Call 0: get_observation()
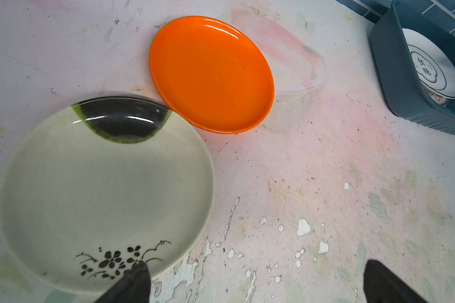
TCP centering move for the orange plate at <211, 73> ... 0.053 m to the left, 0.040 m up.
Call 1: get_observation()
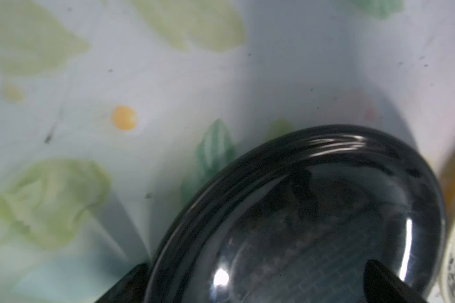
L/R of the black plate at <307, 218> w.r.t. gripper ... Right.
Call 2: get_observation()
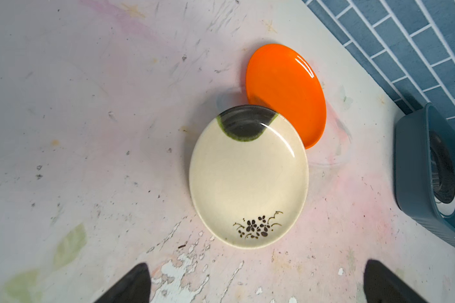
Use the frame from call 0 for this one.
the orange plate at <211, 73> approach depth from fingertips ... 0.219 m.
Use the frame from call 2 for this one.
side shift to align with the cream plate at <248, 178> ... 0.008 m to the left.
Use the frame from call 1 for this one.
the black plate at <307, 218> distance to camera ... 0.099 m.
